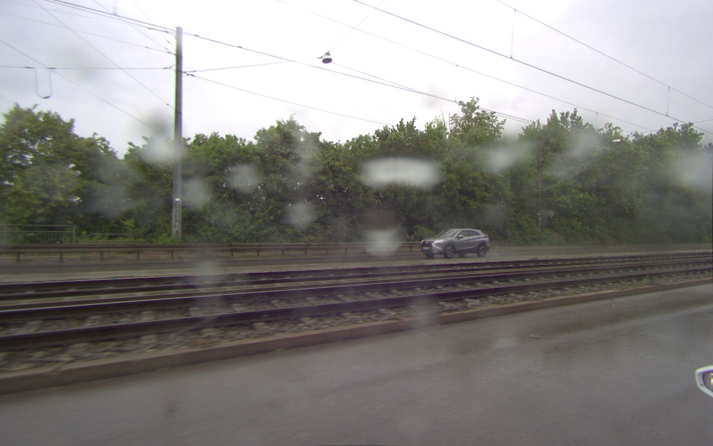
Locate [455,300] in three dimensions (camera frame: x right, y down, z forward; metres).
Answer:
(1.89, 1.41, 7.16)

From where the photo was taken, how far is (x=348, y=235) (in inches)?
1015

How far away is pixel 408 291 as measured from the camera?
8.20 meters

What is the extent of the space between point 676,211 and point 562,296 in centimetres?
6797

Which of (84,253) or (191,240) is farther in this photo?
(191,240)

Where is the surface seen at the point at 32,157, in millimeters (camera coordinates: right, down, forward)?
(-19541, -3934, 21872)

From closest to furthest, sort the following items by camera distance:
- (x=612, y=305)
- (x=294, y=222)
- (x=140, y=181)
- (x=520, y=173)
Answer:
(x=612, y=305)
(x=140, y=181)
(x=294, y=222)
(x=520, y=173)

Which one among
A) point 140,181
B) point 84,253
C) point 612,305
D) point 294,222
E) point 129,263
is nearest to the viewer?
point 612,305

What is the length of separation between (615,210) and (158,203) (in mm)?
53444

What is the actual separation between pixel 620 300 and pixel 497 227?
29722mm

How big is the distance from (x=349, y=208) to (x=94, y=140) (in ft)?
52.0

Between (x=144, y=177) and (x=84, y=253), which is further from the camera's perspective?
(x=144, y=177)

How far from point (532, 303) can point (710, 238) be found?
3437 inches

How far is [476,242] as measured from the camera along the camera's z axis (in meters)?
21.5

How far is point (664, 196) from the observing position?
2162 inches

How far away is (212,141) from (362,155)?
10.8m

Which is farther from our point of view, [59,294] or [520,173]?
[520,173]

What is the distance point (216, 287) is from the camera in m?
7.77

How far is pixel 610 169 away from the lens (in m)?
46.4

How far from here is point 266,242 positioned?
75.0 ft

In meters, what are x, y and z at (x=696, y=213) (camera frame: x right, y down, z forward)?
(56.21, -2.00, 61.02)

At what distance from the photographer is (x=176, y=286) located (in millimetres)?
8627

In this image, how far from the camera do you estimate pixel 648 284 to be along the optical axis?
361 inches
